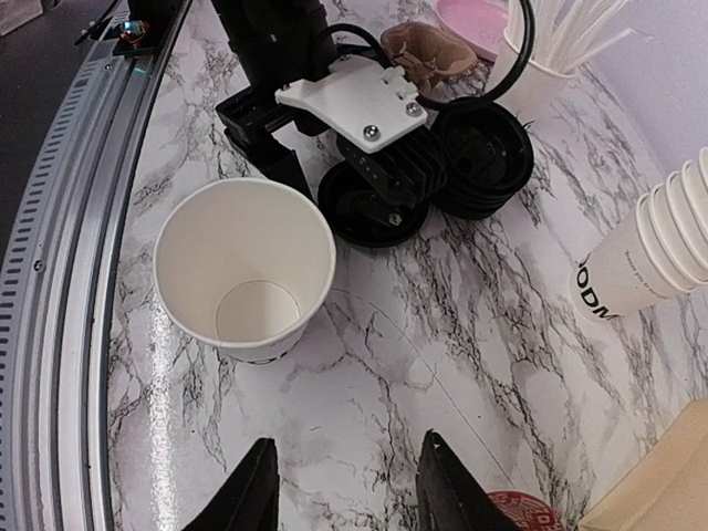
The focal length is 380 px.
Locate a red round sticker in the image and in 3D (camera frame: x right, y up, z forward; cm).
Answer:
(527, 511), at (10.9, -14.9, 17.7)

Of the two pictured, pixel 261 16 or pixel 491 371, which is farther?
pixel 491 371

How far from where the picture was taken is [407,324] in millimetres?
284

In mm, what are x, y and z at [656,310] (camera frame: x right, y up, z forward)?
(349, -53, 327)

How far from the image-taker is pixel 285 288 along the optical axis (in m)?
0.277

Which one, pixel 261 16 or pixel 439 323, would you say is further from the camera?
pixel 439 323

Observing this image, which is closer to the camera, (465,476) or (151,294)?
(465,476)

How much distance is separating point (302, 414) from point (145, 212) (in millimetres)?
209

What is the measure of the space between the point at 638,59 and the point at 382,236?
613 millimetres

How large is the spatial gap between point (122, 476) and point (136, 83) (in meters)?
0.403

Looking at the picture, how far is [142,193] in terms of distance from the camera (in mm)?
303

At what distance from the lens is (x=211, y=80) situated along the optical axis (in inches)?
14.87

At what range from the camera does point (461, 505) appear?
61mm

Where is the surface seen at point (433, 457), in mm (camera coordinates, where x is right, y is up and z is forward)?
(21, -46, 81)

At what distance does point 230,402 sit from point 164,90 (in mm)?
336

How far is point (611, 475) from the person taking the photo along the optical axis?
0.800ft

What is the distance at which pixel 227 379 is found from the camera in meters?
0.248

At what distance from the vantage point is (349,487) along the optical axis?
226 mm
